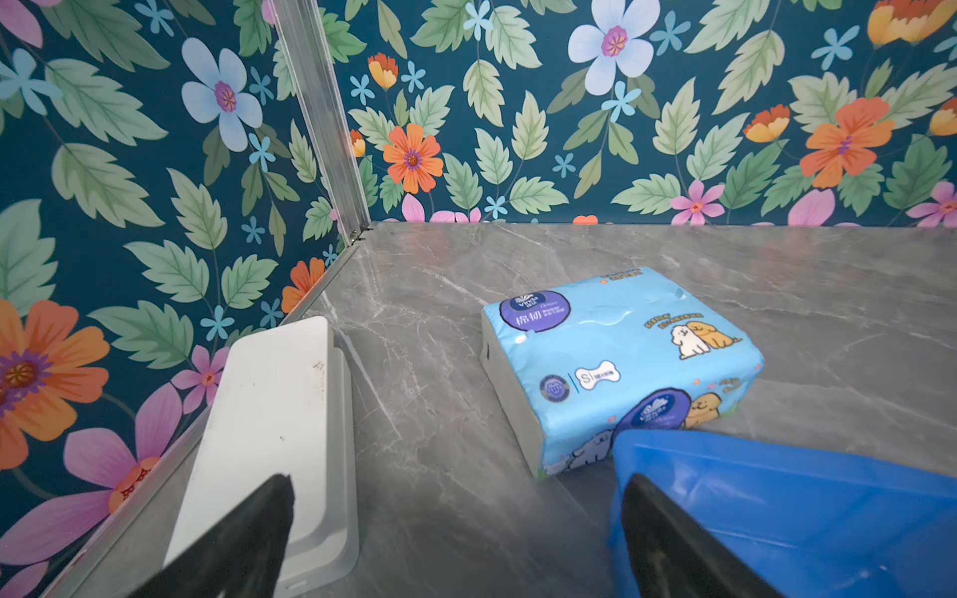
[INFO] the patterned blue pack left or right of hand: Right
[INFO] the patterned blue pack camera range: 19.0 cm
